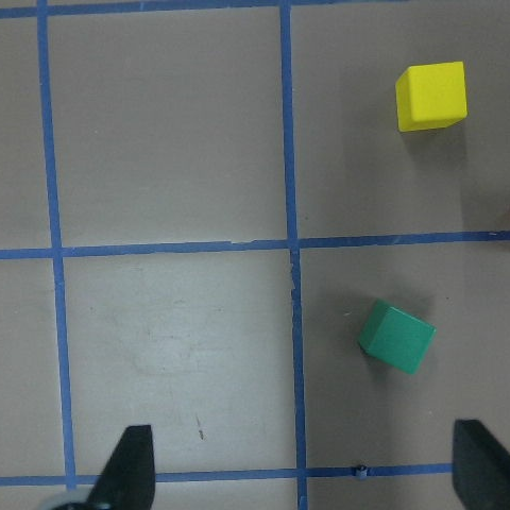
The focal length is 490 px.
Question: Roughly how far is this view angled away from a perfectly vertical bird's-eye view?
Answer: 3°

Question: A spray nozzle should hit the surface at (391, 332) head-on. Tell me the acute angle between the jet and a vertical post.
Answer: 14°

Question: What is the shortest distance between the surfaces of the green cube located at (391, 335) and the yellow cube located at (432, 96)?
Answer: 16 centimetres

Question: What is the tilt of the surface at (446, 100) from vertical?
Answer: 89°

